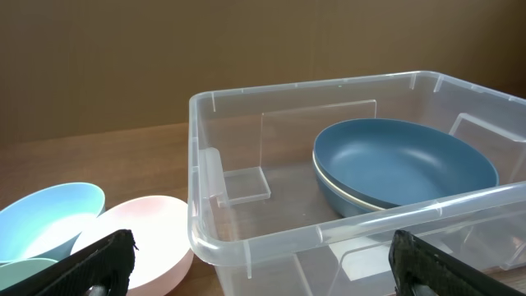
[request] Which way must the camera pan, right or left, for the pink bowl near (150, 215) to leave the frame without ever passing the middle?
[reply] right
[request] Counting pixel columns from the left edge, does the light blue bowl near (44, 220) come before the middle column?
[reply] yes
[request] Viewed in portrait after an anticlockwise quarter-turn, does the light blue bowl near (44, 220) lie toward the top or bottom?
[reply] bottom
